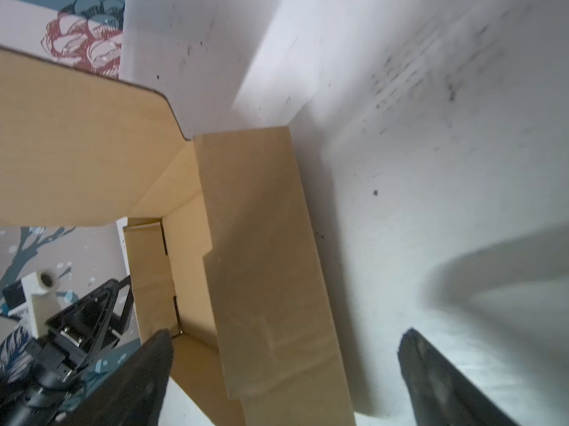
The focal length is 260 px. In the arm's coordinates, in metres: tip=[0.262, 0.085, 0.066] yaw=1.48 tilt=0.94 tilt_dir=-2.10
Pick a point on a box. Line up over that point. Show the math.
Box: at (262, 247)
Going straight down, the gripper lands at: (369, 294)
Error right in the image ≈ -0.027 m
Error up in the image ≈ 0.025 m
Image right, in the arm's axes = (cos(yaw), sin(yaw)) = (cos(1.48), sin(1.48)) = (0.091, 0.996)
Image up, in the arm's axes = (-sin(yaw), cos(yaw)) = (-0.996, 0.091)
Move = error right × image right + error up × image up = -0.027 × (0.091, 0.996) + 0.025 × (-0.996, 0.091) = (-0.027, -0.025) m
New position = tip + move = (0.262, 0.085) + (-0.027, -0.025) = (0.235, 0.060) m
Distance to move = √((-0.027)² + (-0.025)²) = 0.037 m
Lined up already (within 0.02 m)? 0.037 ≥ 0.02, so no
